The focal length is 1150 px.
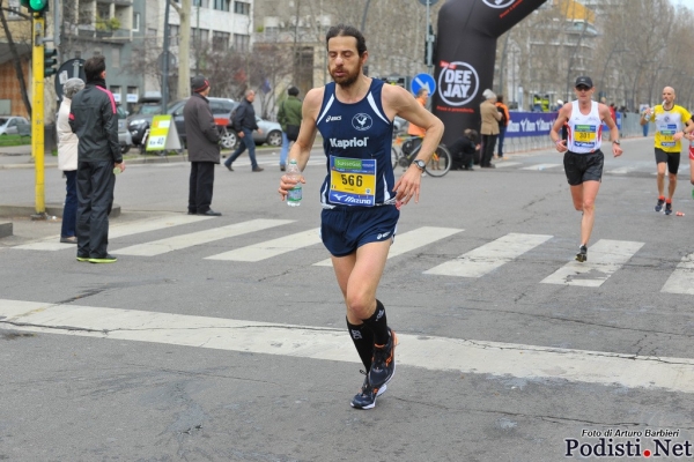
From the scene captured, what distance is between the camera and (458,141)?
25.2 m

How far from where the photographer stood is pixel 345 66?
17.8ft

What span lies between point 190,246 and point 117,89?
66.0 meters

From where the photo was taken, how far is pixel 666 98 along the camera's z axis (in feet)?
51.2

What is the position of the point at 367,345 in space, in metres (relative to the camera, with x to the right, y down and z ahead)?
(0.10, 0.57, 5.73)

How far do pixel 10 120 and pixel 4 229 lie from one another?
3649 centimetres

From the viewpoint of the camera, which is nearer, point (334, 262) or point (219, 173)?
point (334, 262)

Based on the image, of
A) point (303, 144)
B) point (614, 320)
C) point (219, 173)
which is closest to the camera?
point (303, 144)

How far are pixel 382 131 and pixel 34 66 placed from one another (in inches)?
350

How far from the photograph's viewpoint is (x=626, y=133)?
229 ft

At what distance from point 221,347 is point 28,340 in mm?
1217

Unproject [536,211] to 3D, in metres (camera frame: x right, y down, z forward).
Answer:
(2.64, -0.27, 16.08)

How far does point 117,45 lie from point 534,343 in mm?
70961

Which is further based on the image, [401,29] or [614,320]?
[401,29]

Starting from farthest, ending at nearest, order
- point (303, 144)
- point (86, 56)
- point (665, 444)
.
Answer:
point (86, 56), point (303, 144), point (665, 444)

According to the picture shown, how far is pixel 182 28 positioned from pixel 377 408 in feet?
123

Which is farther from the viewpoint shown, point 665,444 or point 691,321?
point 691,321

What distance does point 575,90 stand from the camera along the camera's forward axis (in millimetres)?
11508

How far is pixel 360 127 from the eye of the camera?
18.2 ft

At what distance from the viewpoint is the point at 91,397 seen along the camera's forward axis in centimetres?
571

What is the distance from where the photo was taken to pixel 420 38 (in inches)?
3088

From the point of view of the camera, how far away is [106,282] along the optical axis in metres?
9.48

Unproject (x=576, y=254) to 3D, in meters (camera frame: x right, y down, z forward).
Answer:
(2.27, 0.23, 11.38)
